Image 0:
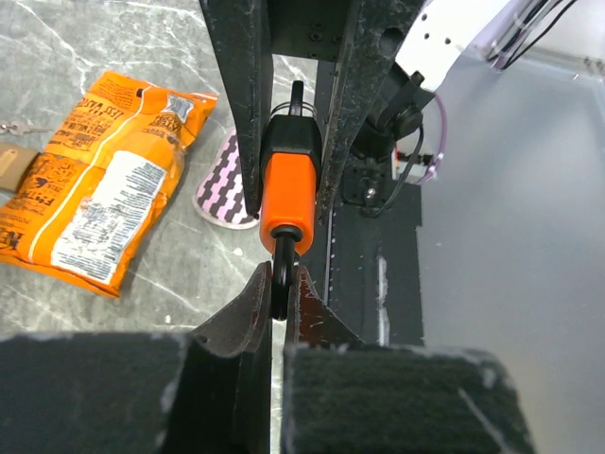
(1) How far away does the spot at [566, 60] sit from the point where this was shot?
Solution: I'd estimate 73.1 cm.
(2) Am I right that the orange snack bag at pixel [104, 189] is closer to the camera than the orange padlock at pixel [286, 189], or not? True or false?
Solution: False.
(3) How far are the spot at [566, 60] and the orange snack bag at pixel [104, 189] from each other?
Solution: Close to 86.5 cm.
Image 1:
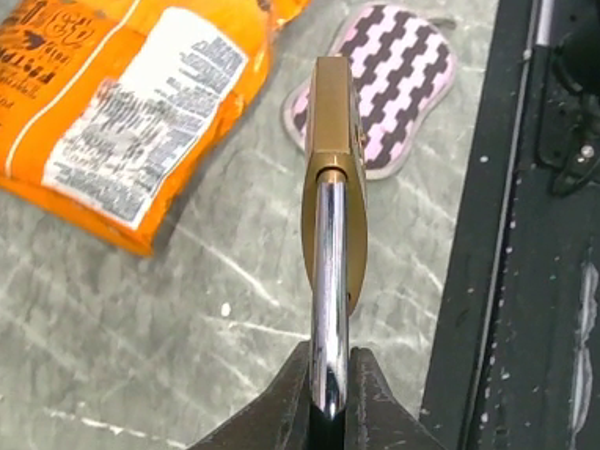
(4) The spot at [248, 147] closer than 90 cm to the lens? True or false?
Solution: True.
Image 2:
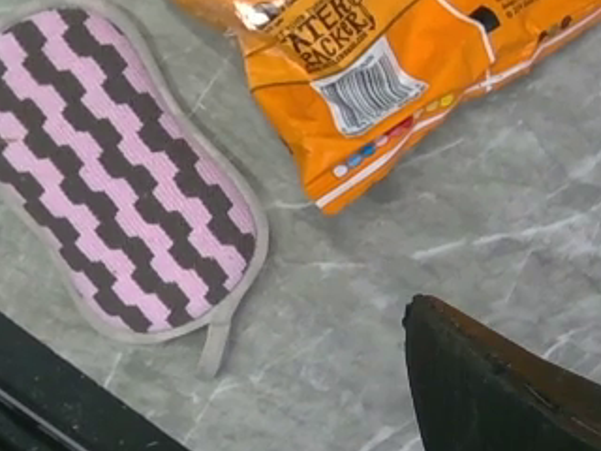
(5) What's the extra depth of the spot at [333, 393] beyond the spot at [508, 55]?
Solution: Depth difference is 4.8 cm.
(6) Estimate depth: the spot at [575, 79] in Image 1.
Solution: Approximately 47.8 cm.
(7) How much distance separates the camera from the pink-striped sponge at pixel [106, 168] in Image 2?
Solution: The camera is 30.3 cm from the pink-striped sponge at pixel [106, 168] in Image 2.
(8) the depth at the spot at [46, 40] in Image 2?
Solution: Somewhere near 29.1 cm.
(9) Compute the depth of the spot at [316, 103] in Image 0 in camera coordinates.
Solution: About 56.2 cm from the camera.
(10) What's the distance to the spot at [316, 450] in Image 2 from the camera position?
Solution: That's 36.1 cm.
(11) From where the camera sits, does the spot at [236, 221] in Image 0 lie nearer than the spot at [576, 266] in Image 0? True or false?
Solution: True.
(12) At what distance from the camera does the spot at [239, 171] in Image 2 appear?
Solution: About 33.1 cm.
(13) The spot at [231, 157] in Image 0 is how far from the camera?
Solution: 47.0 cm or so.
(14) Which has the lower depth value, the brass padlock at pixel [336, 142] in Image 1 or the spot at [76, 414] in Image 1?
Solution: Should be the brass padlock at pixel [336, 142] in Image 1.
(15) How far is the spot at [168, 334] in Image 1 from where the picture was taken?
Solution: Depth: 37.4 cm.
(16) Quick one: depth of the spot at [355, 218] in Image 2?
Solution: Roughly 34.4 cm from the viewpoint.
